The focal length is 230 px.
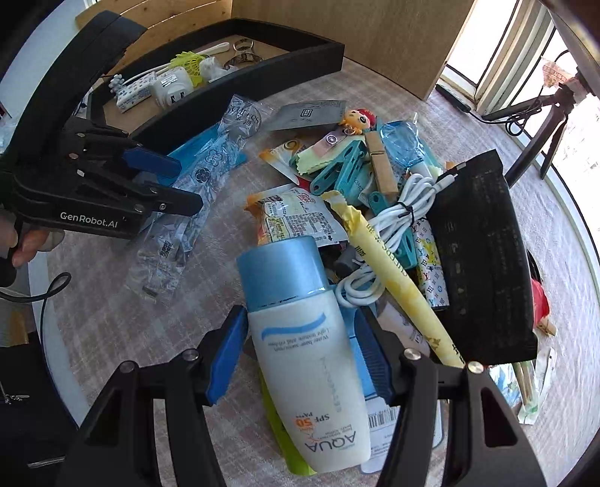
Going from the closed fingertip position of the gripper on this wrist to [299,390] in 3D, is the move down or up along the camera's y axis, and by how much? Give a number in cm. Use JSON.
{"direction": "down", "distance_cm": 3.0}

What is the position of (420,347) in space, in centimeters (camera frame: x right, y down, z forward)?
(8.2, 6.7, 13.2)

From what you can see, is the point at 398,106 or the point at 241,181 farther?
the point at 398,106

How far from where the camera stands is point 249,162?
0.661ft

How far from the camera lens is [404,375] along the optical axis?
0.07 metres

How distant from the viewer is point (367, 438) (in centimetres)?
9.4

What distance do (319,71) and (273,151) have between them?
0.583 feet

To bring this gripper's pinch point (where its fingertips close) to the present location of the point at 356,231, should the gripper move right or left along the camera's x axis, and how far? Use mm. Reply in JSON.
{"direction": "right", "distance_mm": 24}

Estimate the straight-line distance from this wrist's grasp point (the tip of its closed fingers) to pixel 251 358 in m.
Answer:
0.06

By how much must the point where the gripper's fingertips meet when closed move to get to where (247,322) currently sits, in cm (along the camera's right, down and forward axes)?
(-2.9, 0.2, -1.4)

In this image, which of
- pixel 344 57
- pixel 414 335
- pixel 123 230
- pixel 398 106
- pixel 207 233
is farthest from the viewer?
pixel 344 57

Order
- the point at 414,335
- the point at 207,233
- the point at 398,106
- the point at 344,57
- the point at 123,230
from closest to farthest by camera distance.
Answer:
the point at 123,230, the point at 414,335, the point at 207,233, the point at 398,106, the point at 344,57

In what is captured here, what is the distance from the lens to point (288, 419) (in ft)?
0.31

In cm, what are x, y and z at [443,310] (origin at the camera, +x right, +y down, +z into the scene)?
(10.0, 4.2, 13.5)

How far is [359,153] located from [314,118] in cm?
6.2

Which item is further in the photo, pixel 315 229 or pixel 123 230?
pixel 315 229

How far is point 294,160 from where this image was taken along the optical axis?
0.17 metres

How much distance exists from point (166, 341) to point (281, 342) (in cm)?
11.4

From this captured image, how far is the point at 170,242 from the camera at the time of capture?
0.17 meters

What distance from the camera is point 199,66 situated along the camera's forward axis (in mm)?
210

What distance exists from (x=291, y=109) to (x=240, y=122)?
5.4cm

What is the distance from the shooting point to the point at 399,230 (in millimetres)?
126

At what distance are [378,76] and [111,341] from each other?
1.529 ft

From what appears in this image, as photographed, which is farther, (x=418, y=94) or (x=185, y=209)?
(x=418, y=94)

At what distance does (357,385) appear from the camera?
0.330 feet

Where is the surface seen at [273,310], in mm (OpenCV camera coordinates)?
(-12, 27, 101)

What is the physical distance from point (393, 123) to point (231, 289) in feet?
0.58
